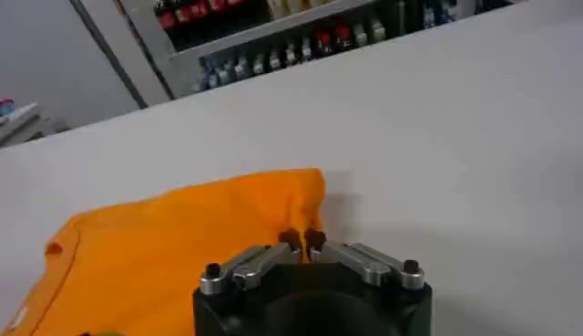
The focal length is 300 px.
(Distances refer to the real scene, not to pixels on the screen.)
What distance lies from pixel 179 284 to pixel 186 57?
1.21 m

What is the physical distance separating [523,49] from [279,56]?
110.2 centimetres

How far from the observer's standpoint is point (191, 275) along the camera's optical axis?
0.23 metres

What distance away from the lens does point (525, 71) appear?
1.026ft

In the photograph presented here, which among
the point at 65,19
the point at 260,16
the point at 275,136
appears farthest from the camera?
the point at 65,19

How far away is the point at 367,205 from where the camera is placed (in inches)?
9.45

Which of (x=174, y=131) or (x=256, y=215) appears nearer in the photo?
(x=256, y=215)

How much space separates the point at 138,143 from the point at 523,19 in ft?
1.93

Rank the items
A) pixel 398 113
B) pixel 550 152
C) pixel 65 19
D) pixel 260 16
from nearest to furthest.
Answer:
pixel 550 152, pixel 398 113, pixel 260 16, pixel 65 19

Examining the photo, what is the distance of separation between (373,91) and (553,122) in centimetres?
18.4

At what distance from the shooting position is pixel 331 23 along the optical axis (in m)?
1.27

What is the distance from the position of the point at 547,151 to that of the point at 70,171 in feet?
1.99

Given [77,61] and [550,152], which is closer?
[550,152]

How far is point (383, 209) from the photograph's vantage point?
9.17 inches

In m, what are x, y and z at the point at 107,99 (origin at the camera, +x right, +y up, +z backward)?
(-1.296, 0.512, -2.060)

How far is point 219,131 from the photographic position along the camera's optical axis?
0.42 metres

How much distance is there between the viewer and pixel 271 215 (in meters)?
0.24

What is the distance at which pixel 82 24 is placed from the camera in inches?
69.42

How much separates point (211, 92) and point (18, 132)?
829mm

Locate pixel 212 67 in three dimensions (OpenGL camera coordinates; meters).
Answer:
(-0.406, 0.523, -1.482)

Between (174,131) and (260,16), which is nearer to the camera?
(174,131)

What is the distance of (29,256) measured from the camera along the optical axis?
329 mm

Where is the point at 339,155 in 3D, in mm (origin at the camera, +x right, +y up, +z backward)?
(44, 18, -300)
